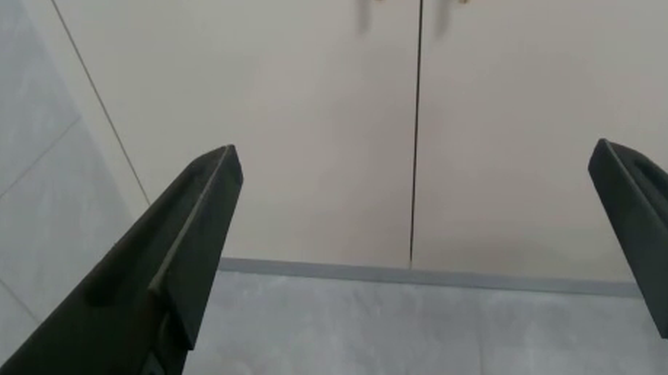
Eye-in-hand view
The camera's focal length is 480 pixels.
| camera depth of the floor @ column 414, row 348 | 728 millimetres |
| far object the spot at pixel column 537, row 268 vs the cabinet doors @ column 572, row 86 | the spot at pixel column 537, row 268 |
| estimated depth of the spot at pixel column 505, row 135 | 512 millimetres |
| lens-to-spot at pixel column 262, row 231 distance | 697 millimetres |
